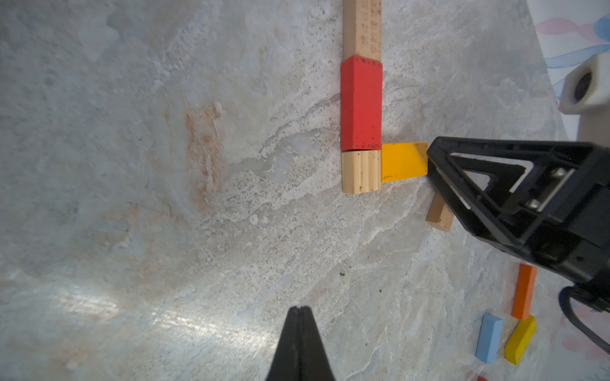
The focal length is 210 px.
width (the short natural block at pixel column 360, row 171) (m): 0.032
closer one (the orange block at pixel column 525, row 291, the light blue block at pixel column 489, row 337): light blue block
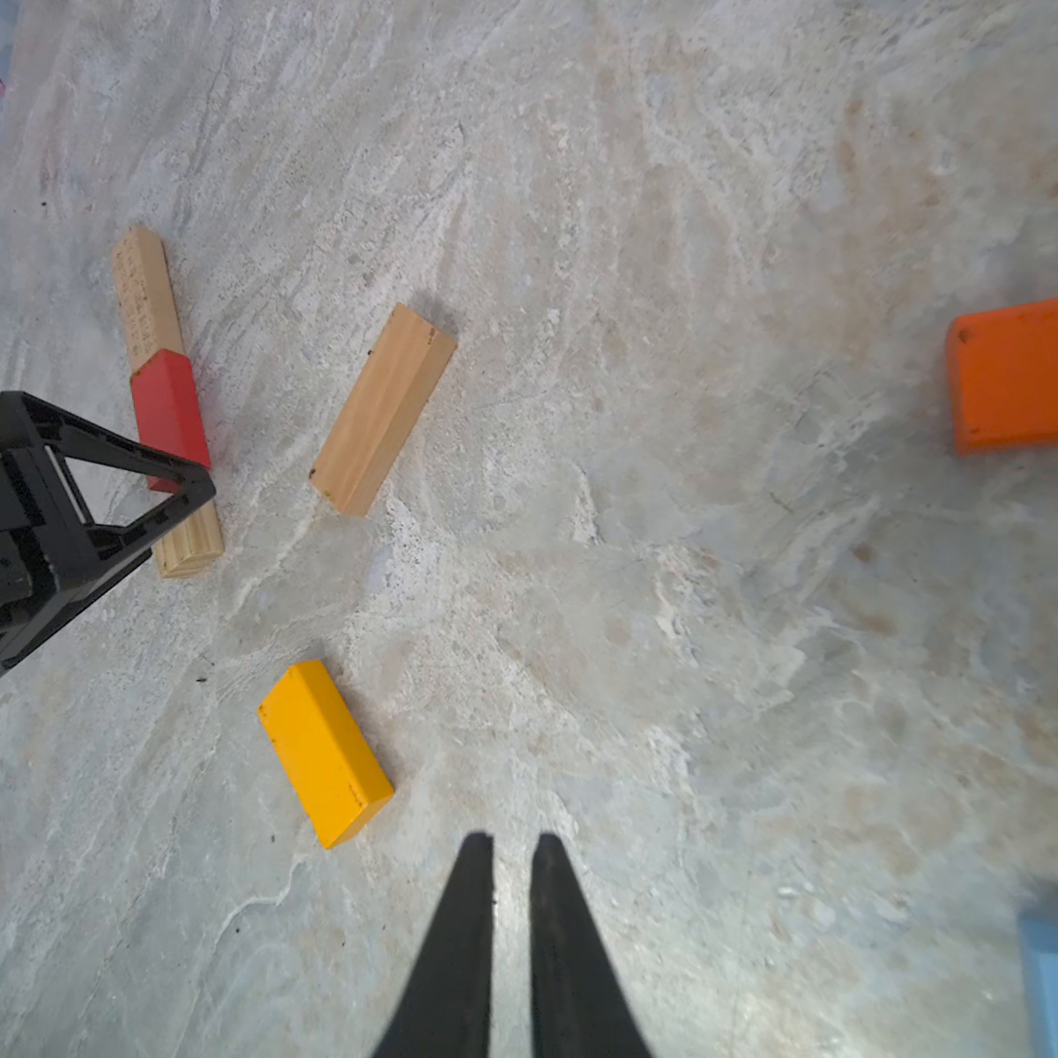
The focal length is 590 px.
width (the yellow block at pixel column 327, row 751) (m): 0.034
